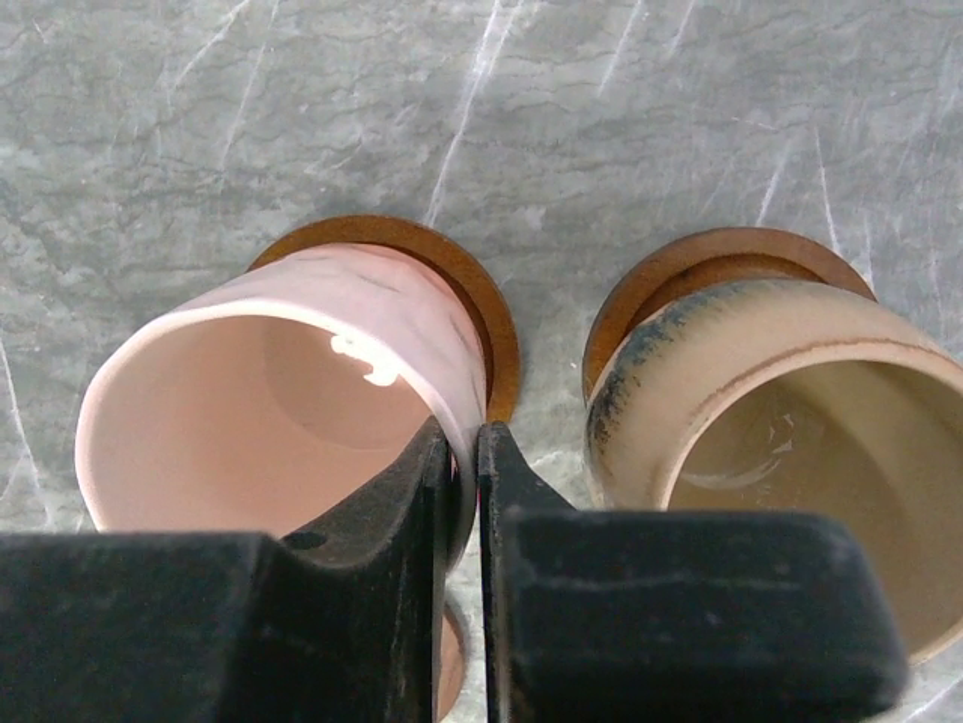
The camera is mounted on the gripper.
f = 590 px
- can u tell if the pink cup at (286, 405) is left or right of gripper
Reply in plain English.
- The lateral correction needed for the pink cup at (286, 405) is to the left.
